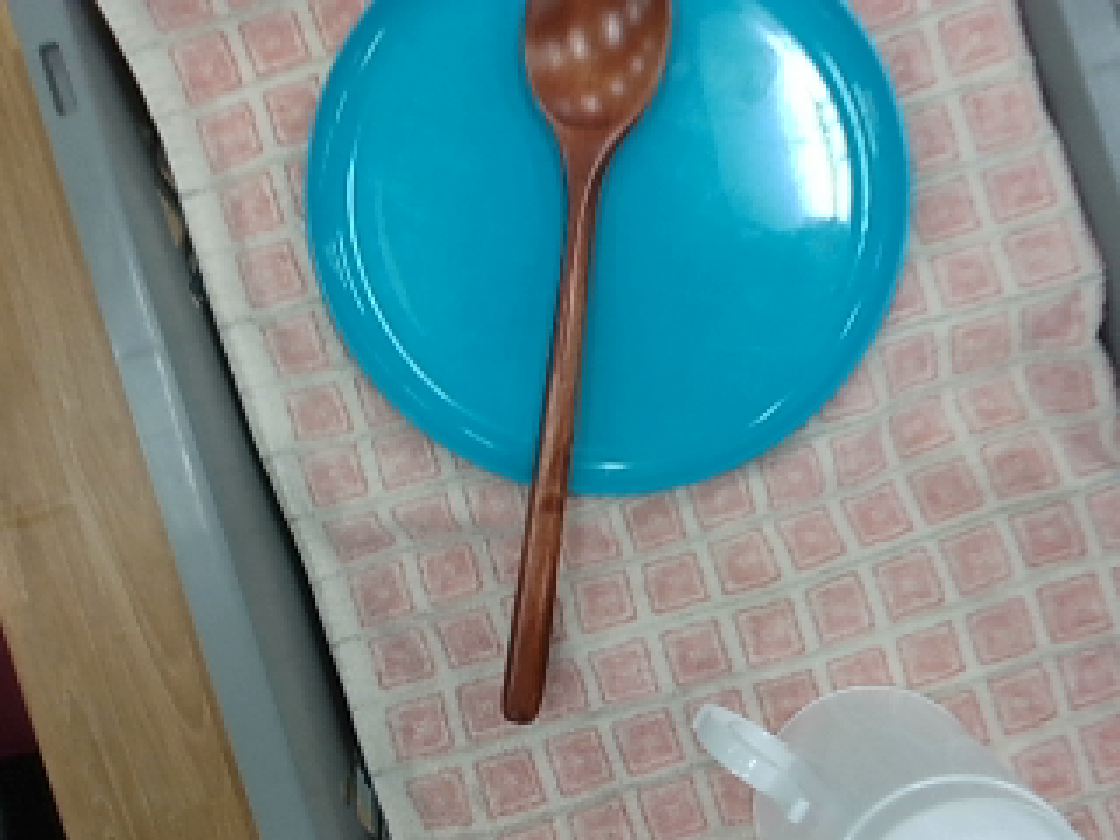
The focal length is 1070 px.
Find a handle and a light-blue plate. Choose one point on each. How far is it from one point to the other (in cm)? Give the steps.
Handle: pixel (736, 743), depth ≈ 28.3 cm
Light-blue plate: pixel (757, 211), depth ≈ 31.9 cm
Difference in the image plane ≈ 14.8 cm
Depth difference = 31.9 - 28.3 = 3.6 cm
Total distance = √(difference in the image plane² + depth difference²) = √(14.8² + 3.6²) = 15.2 cm
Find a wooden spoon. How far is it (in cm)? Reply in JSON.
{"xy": [593, 50], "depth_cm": 30.0}
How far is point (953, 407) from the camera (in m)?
0.331
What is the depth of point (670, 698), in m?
0.323
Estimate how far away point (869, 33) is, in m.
0.322
